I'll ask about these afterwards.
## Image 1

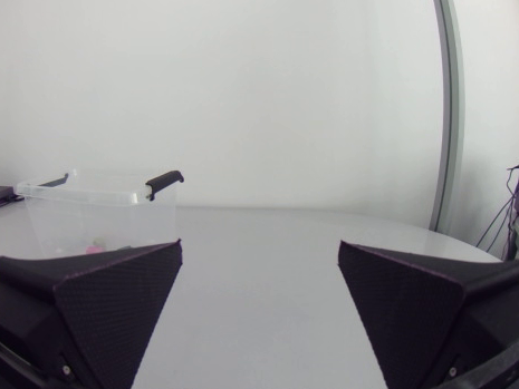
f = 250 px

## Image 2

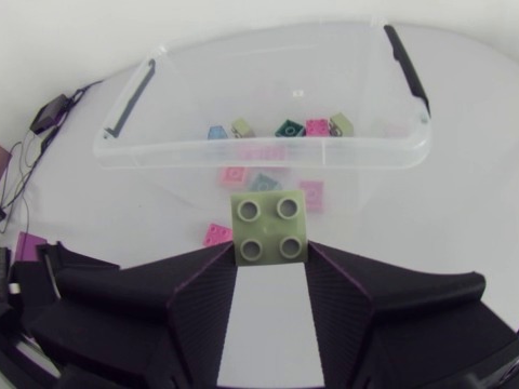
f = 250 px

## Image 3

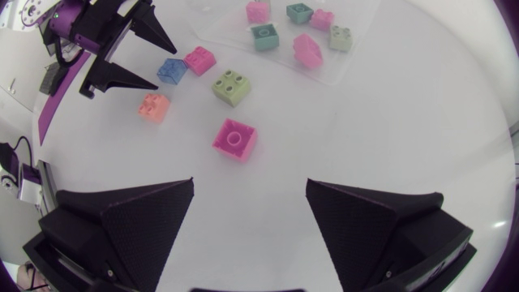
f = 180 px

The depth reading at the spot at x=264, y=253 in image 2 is 10.0 cm.
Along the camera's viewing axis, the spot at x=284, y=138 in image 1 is 76.7 cm out.
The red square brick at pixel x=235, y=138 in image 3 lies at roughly 17.3 cm from the camera.
